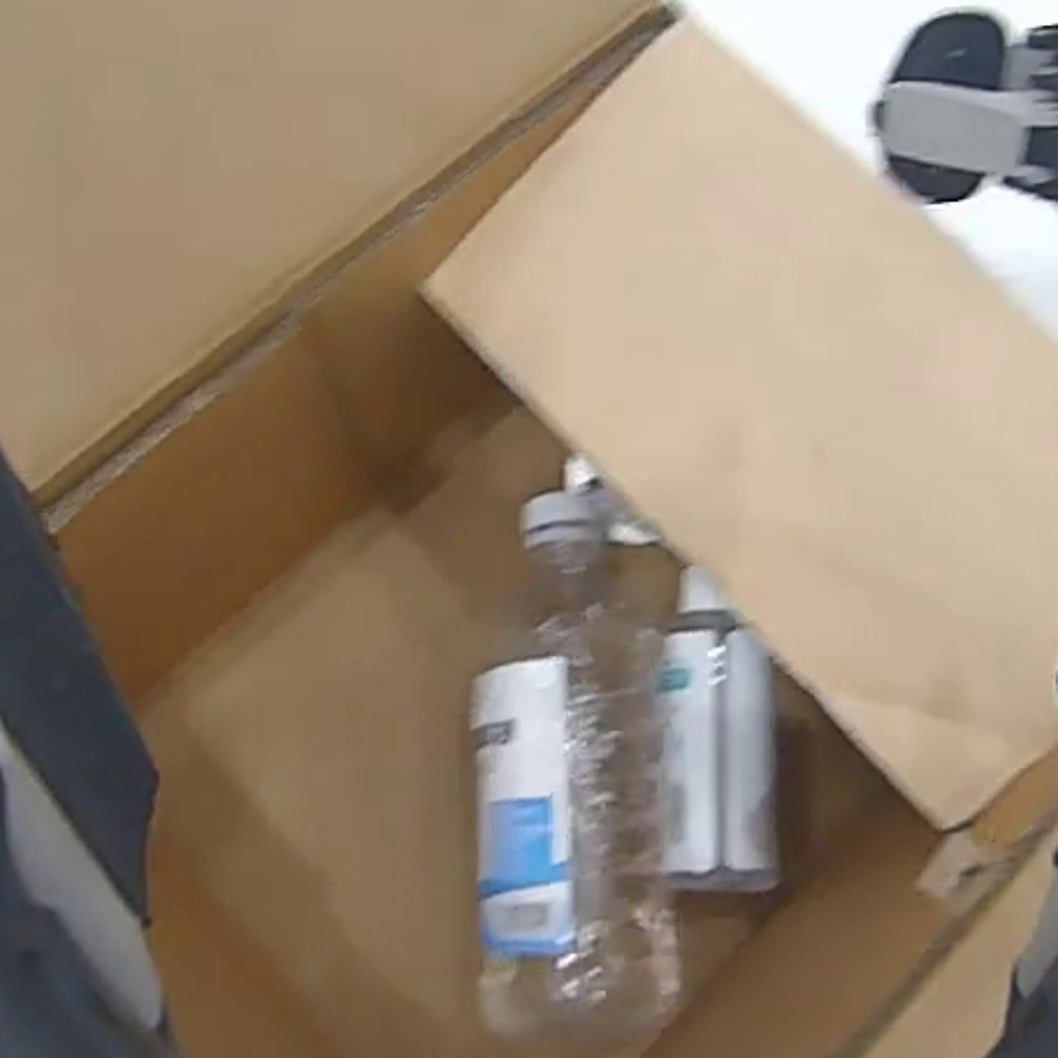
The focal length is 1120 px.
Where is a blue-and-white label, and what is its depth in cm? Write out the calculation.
Location: (516, 701)
Edge pixels: (518, 663), (528, 955)
Apparent span = sqrt((528 - 518)^2 + (955 - 663)^2) = 292 px
Actual span: about 9.4 cm
Distance = focal length * actual span / apparent span = 1120 * 9.4 / 292 = 36.1 cm
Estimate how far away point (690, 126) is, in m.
0.345
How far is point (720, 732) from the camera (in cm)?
39.0
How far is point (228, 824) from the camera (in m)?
0.408
